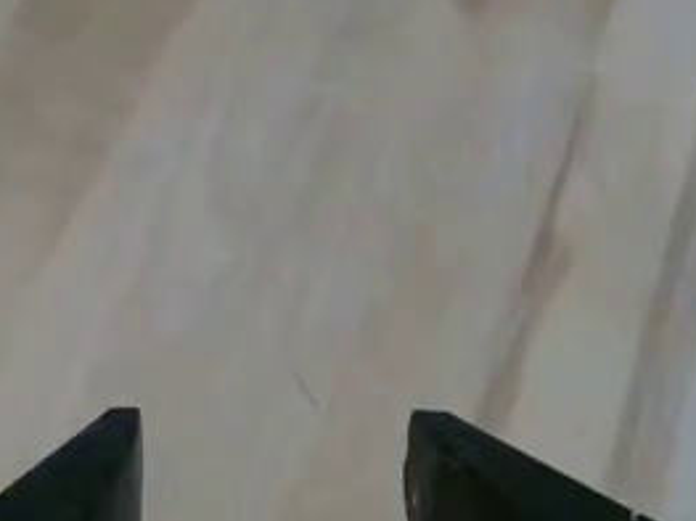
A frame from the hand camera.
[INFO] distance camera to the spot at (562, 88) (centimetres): 33.4
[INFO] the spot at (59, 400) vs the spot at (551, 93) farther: spot at (551, 93)
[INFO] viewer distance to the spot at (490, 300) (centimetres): 29.6
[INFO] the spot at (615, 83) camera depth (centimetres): 34.5
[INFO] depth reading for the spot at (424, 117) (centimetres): 30.6
